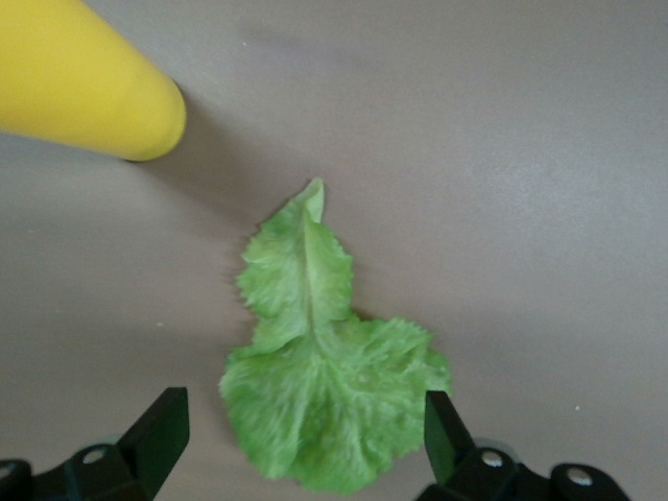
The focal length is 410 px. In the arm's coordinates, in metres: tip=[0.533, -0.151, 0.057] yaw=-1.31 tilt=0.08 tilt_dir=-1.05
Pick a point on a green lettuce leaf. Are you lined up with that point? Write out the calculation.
Green lettuce leaf: at (324, 396)
Going straight down, the gripper lands at: (308, 359)
Gap right in the picture ~ 0.008 m
Gap up in the picture ~ -0.021 m
Picture right, in the arm's axes = (cos(yaw), sin(yaw)) = (cos(-1.31), sin(-1.31)) = (0.258, -0.966)
Picture up, in the arm's axes = (-sin(yaw), cos(yaw)) = (0.966, 0.258)
Move = gap right * picture right + gap up * picture up = 0.008 * (0.258, -0.966) + (-0.021) * (0.966, 0.258) = (-0.018, -0.013) m
Target = tip + move = (0.533, -0.151) + (-0.018, -0.013) = (0.515, -0.164) m
Length of the move = sqrt((-0.018)**2 + (-0.013)**2) = 0.022 m
Lined up (within 0.02 m)? 0.022 >= 0.02, so no
